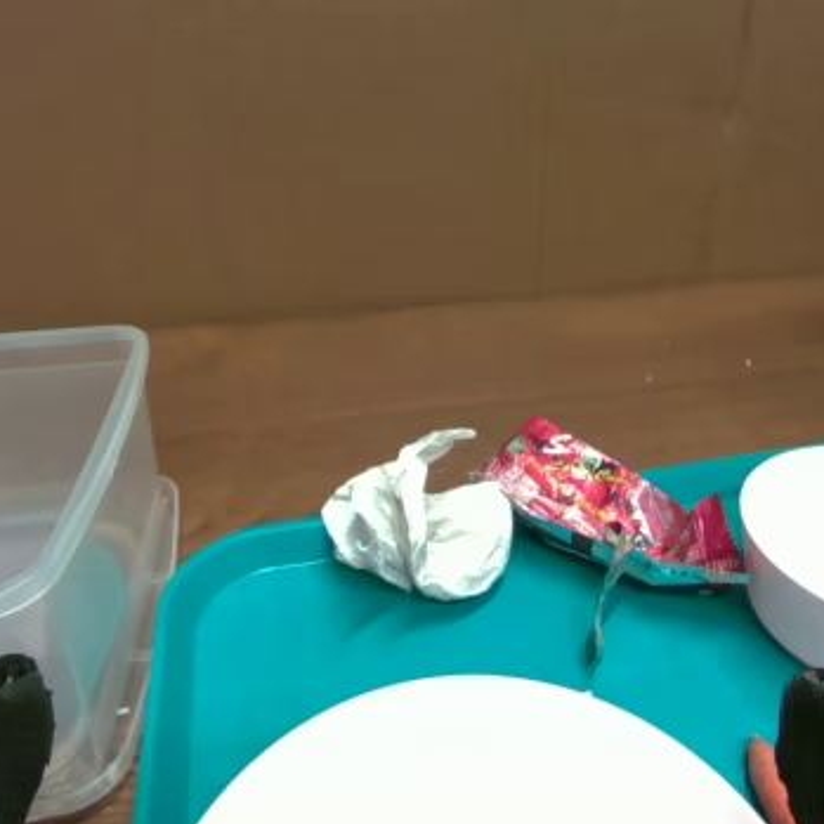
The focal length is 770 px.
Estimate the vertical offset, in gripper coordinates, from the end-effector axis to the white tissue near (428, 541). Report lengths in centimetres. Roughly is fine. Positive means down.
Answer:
12
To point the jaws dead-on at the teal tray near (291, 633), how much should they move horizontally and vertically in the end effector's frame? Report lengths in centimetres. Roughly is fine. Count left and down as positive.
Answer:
(5, 15)
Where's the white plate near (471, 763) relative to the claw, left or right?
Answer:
right
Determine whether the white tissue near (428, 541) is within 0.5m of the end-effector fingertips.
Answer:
Yes
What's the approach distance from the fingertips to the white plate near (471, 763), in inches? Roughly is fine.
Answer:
4
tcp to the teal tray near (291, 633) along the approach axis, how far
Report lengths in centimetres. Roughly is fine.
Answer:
18
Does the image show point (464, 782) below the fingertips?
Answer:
Yes
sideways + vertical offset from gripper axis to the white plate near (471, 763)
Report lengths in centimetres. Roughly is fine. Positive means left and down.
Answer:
(-2, 15)
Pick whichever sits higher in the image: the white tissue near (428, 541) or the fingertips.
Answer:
The white tissue near (428, 541)
